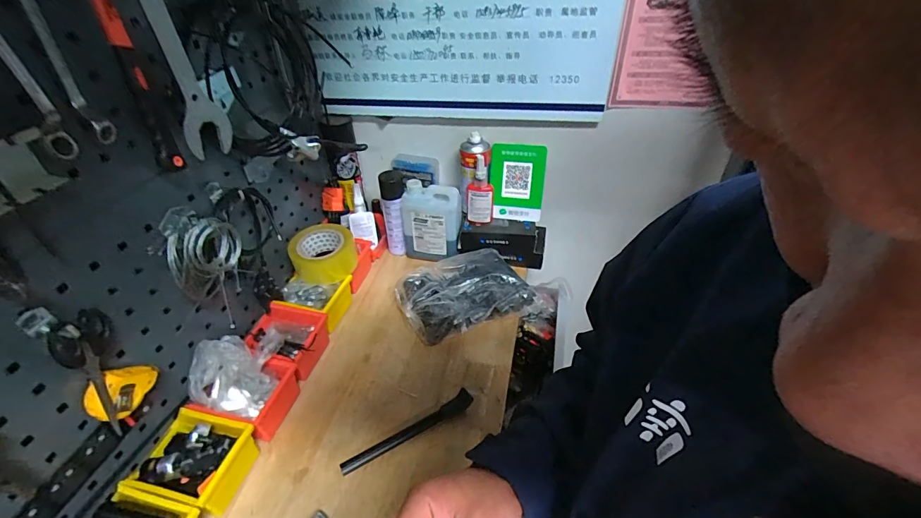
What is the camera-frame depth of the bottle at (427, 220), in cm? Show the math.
Opposite edges: (431, 184), (431, 261)
Real span across the view ≈ 16.4 cm
Apparent span = 261 - 184 = 77 px
Focal length ≈ 400 px
Distance from the camera = focal length · real span / apparent span = 400 · 16.4 / 77 = 85.2 cm
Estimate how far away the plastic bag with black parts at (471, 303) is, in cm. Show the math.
Opposite edges: (403, 313), (563, 282)
Real span across the view ≈ 32.9 cm
Apparent span = √((563 - 403)² + (313 - 282)²) = 163 px
Distance from the camera = focal length · real span / apparent span = 400 · 32.9 / 163 = 80.7 cm
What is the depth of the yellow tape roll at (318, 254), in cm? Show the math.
Opposite edges: (287, 253), (357, 253)
Real span across the view ≈ 13.8 cm
Apparent span = 357 - 287 = 70 px
Distance from the camera = focal length · real span / apparent span = 400 · 13.8 / 70 = 78.9 cm
